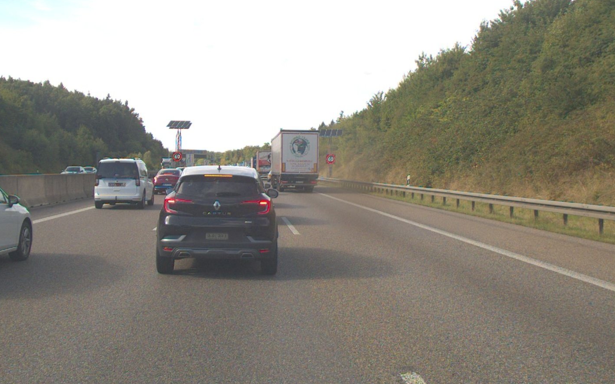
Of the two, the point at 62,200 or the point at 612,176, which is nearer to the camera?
the point at 612,176

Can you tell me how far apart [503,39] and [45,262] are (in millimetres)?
59910

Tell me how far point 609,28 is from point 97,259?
4101cm

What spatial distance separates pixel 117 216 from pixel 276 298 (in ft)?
46.8

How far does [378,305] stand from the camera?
8163 millimetres

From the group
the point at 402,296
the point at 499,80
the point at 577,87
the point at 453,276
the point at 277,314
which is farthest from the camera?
the point at 499,80

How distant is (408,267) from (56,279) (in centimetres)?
549

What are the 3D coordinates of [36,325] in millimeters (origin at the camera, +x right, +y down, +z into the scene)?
(-2640, 1236, 6767)

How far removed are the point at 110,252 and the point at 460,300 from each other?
6820 mm

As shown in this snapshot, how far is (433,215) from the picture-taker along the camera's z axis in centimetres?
2462

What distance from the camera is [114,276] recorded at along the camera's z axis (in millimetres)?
9977

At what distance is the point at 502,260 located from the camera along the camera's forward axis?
12.6m

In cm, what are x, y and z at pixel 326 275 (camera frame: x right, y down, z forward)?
(27, 116, 1032)

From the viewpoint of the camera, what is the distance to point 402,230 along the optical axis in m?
18.4

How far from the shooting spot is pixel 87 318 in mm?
7136

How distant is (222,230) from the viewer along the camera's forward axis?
974 centimetres

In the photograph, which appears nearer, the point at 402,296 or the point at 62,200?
the point at 402,296

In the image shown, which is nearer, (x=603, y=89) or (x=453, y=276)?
(x=453, y=276)

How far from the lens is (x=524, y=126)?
134 ft

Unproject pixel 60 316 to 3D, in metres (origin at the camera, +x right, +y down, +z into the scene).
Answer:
(-2.53, 1.21, 7.13)

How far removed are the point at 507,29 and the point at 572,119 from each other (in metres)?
32.4

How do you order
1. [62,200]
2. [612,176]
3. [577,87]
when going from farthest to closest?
[577,87] → [62,200] → [612,176]

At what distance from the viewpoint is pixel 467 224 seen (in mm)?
20587
